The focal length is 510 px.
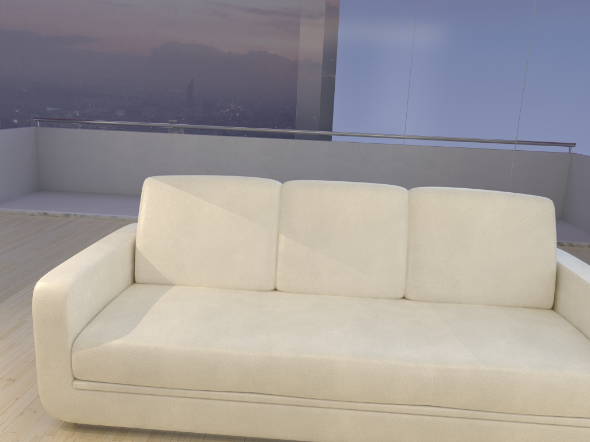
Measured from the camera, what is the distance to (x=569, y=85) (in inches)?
176

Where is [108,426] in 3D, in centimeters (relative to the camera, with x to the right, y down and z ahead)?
(-68, 75, 188)

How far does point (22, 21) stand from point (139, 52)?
184 cm

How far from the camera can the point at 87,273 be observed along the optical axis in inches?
74.1

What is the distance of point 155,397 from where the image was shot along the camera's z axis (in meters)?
1.81

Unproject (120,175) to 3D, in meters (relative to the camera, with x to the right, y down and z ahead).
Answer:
(-2.06, -0.54, 6.02)

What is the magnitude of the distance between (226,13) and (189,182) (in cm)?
837

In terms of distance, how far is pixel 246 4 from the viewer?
9948mm

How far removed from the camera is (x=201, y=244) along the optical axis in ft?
7.41

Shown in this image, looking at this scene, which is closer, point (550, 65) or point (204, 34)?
point (550, 65)

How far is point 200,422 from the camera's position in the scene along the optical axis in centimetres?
181

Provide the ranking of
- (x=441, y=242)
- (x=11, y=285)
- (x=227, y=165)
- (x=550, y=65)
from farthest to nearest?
(x=227, y=165), (x=550, y=65), (x=11, y=285), (x=441, y=242)

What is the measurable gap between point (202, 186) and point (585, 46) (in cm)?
382

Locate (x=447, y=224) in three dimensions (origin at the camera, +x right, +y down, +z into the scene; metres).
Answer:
(0.66, 0.02, 2.23)

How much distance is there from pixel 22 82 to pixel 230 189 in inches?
284

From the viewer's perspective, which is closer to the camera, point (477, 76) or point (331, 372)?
point (331, 372)

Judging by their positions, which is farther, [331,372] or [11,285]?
[11,285]

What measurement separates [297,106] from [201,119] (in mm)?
5629

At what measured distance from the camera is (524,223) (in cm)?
222

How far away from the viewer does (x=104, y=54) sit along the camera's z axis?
860 cm

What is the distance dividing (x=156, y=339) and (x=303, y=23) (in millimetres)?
3493

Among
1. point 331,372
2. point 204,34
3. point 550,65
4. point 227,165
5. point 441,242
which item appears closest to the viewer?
point 331,372

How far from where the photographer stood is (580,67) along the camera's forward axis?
4.43m
